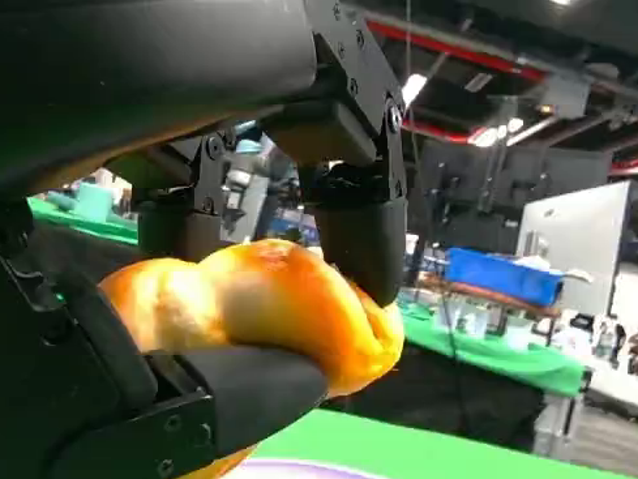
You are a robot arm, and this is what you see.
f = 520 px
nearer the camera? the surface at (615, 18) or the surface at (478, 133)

The surface at (615, 18).

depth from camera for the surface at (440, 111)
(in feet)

19.7 feet.

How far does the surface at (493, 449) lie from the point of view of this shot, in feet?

1.8 feet.

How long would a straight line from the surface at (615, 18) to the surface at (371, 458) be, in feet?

12.5 feet.

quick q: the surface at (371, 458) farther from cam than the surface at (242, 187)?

No.

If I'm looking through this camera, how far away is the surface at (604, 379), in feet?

4.2 feet.

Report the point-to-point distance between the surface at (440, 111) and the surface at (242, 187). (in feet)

15.8 feet.

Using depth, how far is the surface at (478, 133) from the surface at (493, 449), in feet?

18.8 feet.

